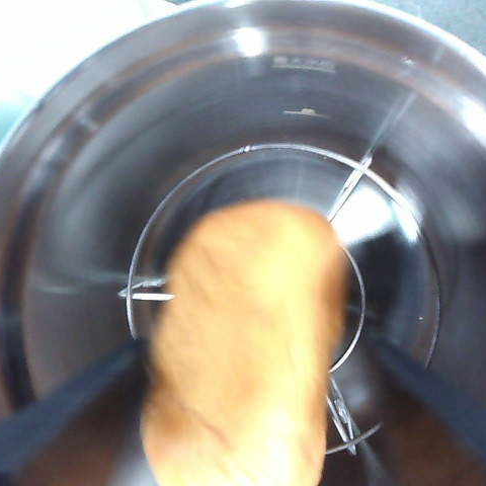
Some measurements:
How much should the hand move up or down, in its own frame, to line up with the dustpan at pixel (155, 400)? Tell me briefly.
No dustpan in view, so I can't say.

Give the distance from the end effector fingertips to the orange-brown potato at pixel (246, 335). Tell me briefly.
1.9 centimetres in a straight line.

